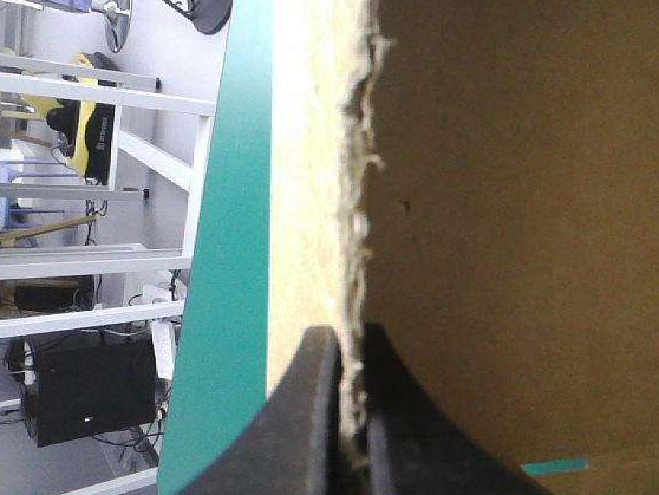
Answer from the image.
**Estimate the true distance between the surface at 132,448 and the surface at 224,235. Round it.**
~272 cm

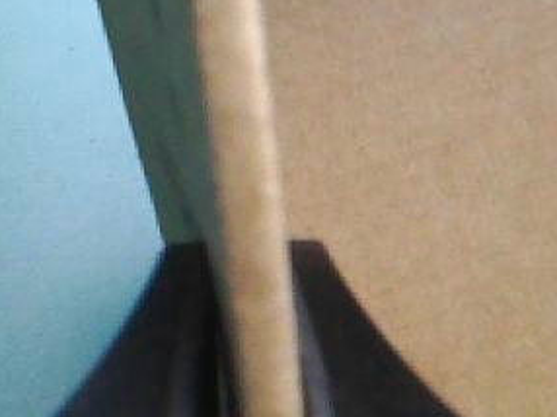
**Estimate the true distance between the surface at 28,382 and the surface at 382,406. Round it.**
~26 cm

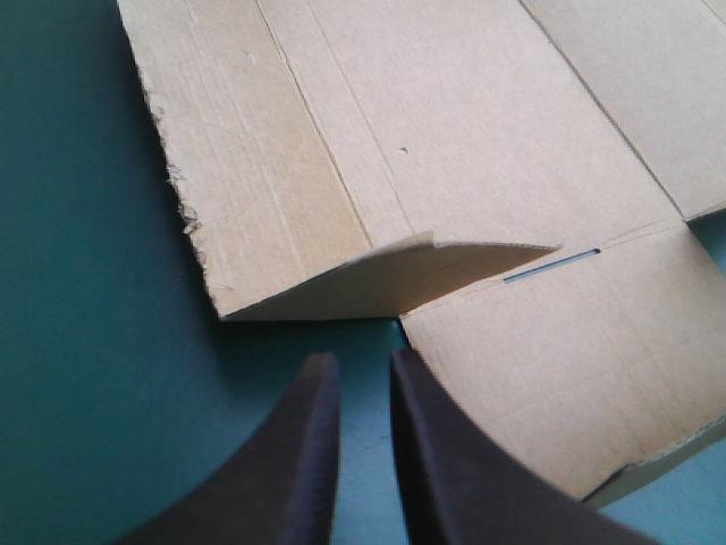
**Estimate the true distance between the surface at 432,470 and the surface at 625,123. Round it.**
~33 cm

